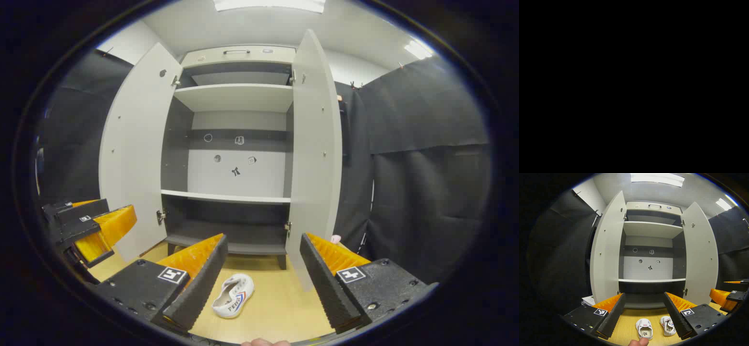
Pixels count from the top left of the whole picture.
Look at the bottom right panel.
| camera depth of the open shoe cabinet at (651, 229) | 562 mm |
| camera depth of pixel (635, 208) | 497 mm |
| camera depth of pixel (681, 212) | 449 mm |
| camera depth of pixel (687, 234) | 395 mm |
| camera depth of pixel (620, 268) | 580 mm |
